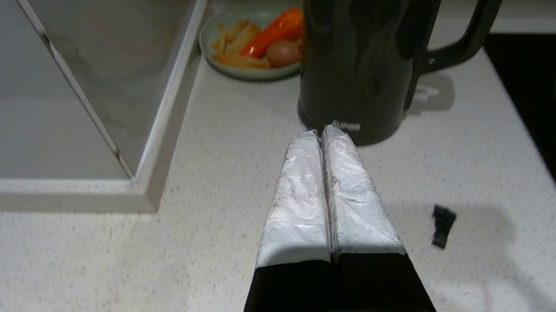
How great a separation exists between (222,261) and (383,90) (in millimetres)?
247

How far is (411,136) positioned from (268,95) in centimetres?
20.4

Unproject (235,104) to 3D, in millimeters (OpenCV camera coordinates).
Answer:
(-59, -72, 502)

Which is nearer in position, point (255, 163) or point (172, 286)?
point (172, 286)

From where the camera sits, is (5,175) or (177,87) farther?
(177,87)

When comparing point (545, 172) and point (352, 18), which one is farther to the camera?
point (545, 172)

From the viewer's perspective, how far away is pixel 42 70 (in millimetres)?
265

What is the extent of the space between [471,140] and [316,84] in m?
0.216

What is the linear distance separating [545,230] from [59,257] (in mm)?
510

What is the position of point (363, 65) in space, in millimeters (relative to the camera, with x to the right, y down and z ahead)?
(86, -91, 356)

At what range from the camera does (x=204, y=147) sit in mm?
453

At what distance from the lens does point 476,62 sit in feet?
1.782

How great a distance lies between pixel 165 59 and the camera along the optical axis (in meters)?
0.463

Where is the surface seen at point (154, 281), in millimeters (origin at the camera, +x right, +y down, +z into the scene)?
(-120, 123, 347)

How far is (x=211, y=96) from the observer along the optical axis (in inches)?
20.27

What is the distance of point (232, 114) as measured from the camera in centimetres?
48.9

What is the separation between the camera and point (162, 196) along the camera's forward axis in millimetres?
409

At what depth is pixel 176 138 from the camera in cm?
46.1

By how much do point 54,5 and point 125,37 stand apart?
0.338 feet

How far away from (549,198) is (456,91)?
0.618ft

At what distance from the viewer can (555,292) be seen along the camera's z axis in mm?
326
